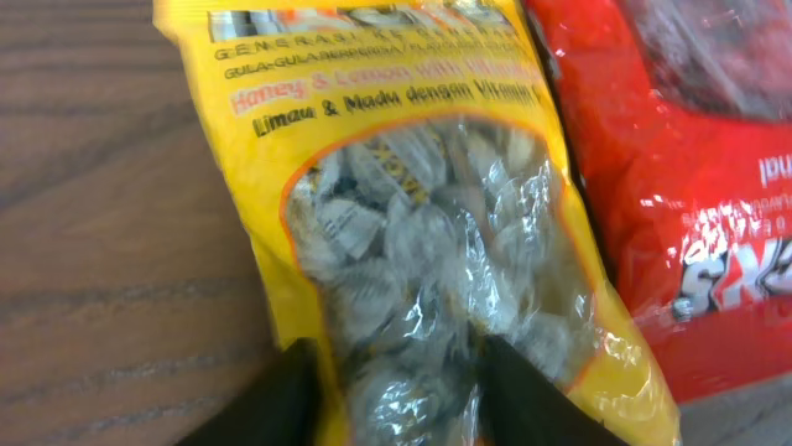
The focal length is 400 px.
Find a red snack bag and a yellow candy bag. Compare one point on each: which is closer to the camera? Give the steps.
Red snack bag: at (675, 66), depth ≈ 12.3 cm
Yellow candy bag: at (375, 100), depth ≈ 9.6 cm
Comparison: 9.6 < 12.3
Answer: yellow candy bag
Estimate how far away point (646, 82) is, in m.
0.12
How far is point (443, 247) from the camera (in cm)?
8.5
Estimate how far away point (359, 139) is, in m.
0.09
